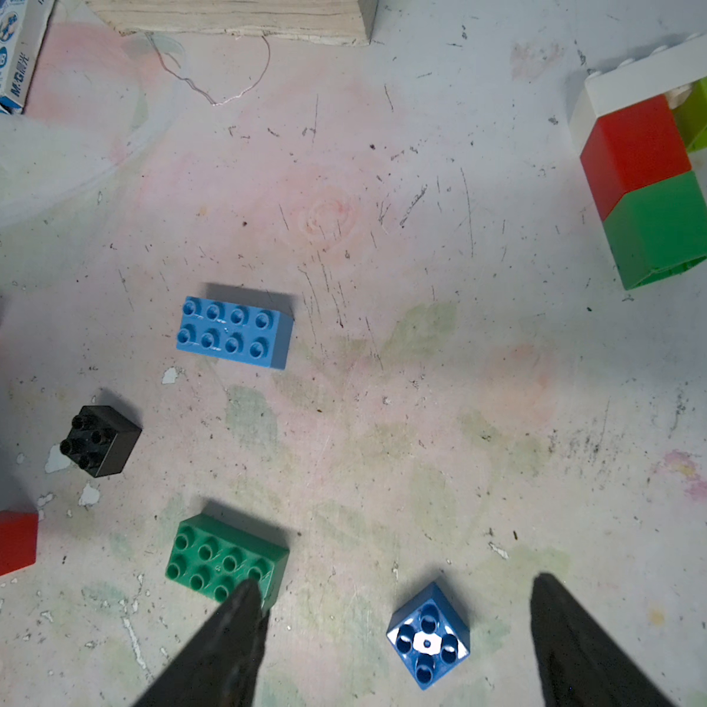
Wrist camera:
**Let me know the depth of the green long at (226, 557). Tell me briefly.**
22 cm or so.

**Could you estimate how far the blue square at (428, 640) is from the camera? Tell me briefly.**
Its depth is about 20 cm.

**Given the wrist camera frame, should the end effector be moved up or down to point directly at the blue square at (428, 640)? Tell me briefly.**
Down, in its own frame.

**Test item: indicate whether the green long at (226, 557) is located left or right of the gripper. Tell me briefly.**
Left, no doubt.

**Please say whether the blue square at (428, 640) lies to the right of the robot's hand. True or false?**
true

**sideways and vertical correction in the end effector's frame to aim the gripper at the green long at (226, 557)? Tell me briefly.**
Move 9 cm to the left and 10 cm down.

